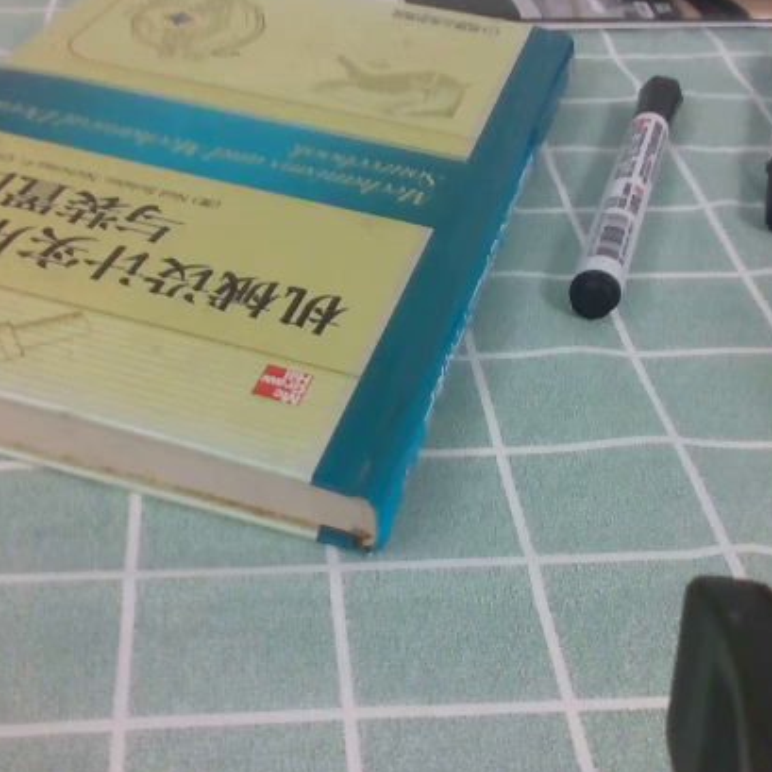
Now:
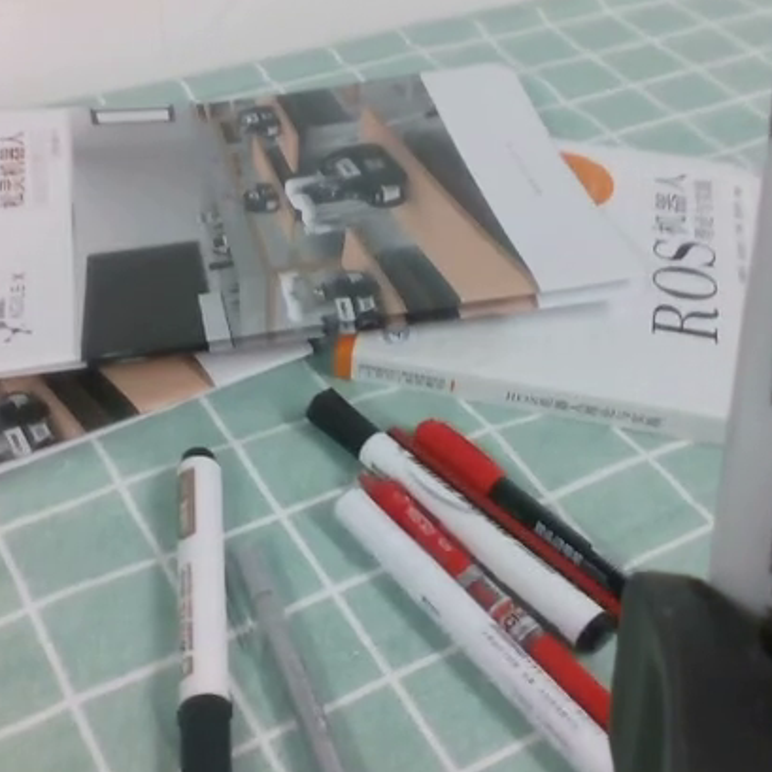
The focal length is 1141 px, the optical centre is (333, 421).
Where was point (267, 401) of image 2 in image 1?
out of view
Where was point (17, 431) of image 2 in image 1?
[644, 4]
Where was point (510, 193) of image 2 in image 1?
out of view
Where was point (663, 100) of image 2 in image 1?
out of view
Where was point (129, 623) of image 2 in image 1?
[724, 123]
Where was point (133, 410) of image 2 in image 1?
[744, 14]
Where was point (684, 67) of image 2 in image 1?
out of view
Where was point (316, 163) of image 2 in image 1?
out of view
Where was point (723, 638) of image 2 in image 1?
on the gripper
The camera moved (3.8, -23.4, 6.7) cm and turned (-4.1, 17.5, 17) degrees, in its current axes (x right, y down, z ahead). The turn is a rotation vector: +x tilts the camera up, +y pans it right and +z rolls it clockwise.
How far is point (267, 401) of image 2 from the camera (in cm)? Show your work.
Match in image 1: out of view, so can't triangulate
Estimated depth ≈ 46.2 cm
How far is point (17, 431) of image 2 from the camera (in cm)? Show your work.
Match in image 1: (644, 4)
Lens distortion: small
With the camera's turn undone = (644, 4) rotated by (4.1, -17.5, -17) degrees = (149, -104)
Shift in y = -104 - 431 = -535 px
Pixels from centre = -104 - 421 = -525 px
Depth = (focal length × move down - pixels from centre × move ahead) / shift = (1141 × (-23.4) - (-525) × 6.7) / (-535) = (-26699.4 - (-3517.5)) / (-535) = -23181.9 / (-535) = 43.3 cm
